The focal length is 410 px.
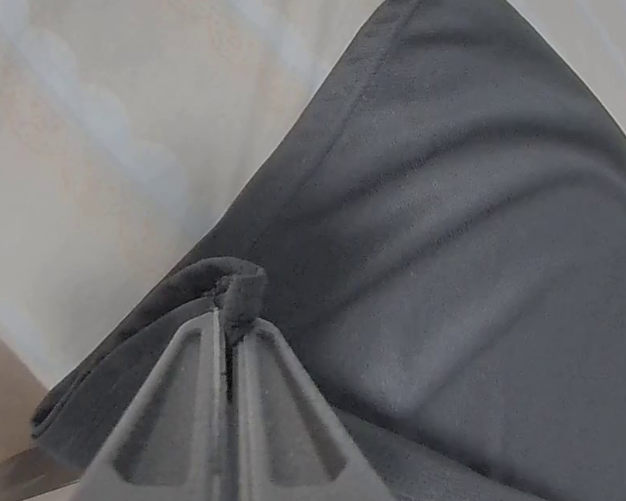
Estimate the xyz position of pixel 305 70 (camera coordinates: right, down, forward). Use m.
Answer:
(-0.001, -0.072, 0.158)

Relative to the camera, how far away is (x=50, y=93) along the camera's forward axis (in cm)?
11.7

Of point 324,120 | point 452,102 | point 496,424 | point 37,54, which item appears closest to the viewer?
point 37,54

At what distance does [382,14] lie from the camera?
0.17 m

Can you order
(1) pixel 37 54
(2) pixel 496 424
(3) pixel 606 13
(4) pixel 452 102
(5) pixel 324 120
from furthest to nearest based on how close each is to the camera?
1. (3) pixel 606 13
2. (2) pixel 496 424
3. (4) pixel 452 102
4. (5) pixel 324 120
5. (1) pixel 37 54

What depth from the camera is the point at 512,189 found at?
0.20 meters

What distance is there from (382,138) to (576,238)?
144 mm

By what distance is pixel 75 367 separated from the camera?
0.13 m

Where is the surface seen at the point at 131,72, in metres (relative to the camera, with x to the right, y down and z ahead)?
(-0.065, -0.061, 0.128)

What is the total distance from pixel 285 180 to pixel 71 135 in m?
0.08

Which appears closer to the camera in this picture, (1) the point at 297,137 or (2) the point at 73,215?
(2) the point at 73,215

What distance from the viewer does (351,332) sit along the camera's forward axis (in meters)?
0.17

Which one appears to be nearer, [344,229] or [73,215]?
[73,215]

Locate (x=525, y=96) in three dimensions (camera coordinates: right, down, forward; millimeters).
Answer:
(116, -74, 203)

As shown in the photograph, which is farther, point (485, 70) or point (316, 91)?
point (485, 70)

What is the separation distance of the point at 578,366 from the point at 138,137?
0.874 feet

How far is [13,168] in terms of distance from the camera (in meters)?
0.12

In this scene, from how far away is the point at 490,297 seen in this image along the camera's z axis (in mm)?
197

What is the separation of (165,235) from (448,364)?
13.2cm

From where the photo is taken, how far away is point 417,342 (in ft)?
0.59

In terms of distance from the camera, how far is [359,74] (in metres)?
0.17

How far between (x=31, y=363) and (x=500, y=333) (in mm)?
201
